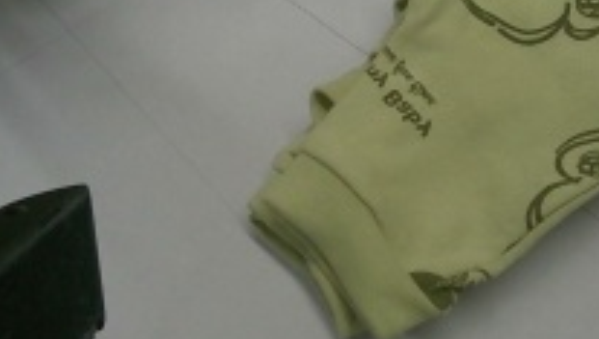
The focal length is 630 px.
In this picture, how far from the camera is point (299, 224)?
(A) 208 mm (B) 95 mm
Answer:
A
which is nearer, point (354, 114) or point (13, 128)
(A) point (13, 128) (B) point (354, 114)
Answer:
B
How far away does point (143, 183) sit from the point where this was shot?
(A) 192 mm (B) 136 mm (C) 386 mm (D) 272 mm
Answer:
D
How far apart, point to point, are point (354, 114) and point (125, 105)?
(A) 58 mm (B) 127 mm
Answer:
B
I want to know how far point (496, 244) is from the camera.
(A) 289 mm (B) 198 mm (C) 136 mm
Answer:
B
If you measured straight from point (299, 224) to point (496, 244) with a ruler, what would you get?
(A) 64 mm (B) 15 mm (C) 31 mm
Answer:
A
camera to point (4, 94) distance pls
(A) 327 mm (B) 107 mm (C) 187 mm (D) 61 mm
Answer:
A
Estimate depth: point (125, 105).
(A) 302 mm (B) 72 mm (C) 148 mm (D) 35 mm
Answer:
A
